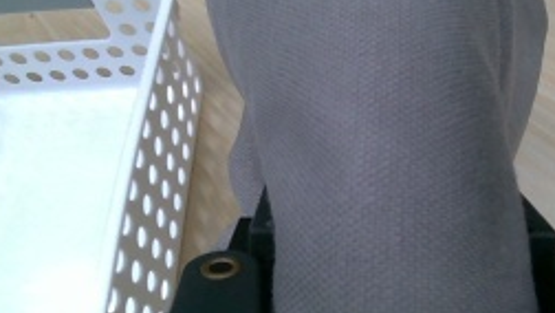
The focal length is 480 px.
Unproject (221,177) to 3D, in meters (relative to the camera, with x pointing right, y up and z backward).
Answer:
(-0.029, -0.011, -0.259)

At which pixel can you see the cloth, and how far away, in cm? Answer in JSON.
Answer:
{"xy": [384, 111], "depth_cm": 6.4}

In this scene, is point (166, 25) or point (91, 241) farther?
point (91, 241)

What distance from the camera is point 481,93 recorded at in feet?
0.216

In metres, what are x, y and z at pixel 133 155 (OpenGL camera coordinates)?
(-0.052, 0.000, -0.184)

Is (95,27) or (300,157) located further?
(95,27)

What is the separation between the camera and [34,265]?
25.3 centimetres

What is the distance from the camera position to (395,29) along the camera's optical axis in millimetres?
67

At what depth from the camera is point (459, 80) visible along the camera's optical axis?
0.215 ft

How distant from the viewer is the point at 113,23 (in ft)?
0.831

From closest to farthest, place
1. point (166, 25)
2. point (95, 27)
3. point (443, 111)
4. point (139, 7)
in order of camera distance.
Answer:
point (443, 111) < point (166, 25) < point (139, 7) < point (95, 27)

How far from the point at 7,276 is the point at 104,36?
0.524ft

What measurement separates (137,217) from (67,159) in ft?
0.363

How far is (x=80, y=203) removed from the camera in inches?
10.46

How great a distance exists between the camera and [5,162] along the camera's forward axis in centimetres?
28.7

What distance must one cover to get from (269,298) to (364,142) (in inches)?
1.17

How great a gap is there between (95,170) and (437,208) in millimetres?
244

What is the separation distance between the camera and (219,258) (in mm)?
81
